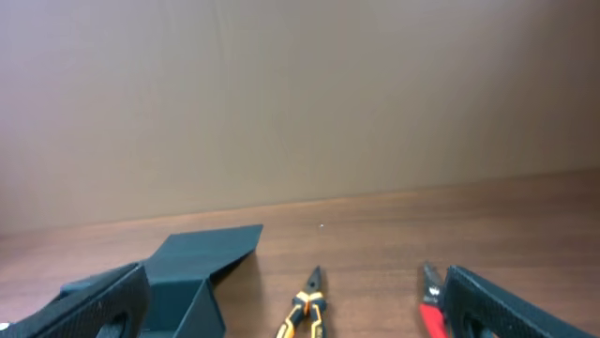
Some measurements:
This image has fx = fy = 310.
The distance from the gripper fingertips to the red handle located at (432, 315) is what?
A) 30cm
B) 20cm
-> A) 30cm
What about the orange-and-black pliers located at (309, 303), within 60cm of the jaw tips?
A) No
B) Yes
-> B) Yes
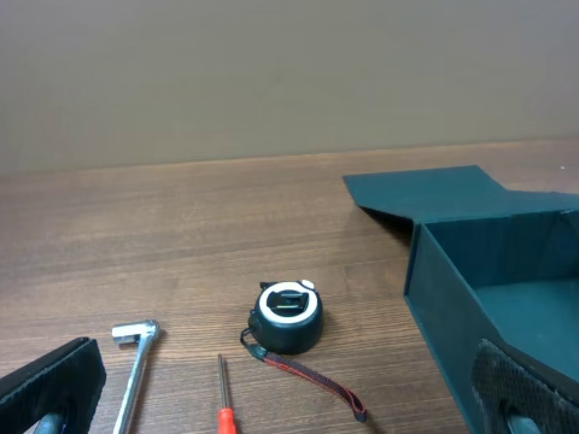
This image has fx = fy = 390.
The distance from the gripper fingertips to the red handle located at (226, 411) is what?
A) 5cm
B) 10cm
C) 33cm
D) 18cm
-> D) 18cm
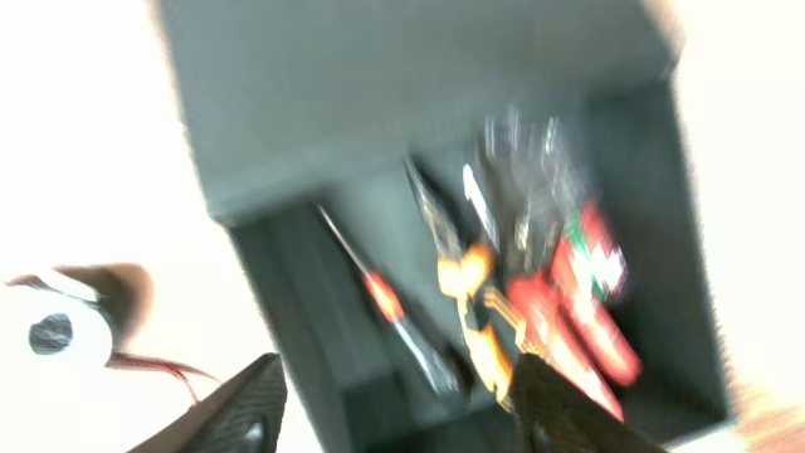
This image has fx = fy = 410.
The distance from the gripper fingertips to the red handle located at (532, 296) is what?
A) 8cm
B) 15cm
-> B) 15cm
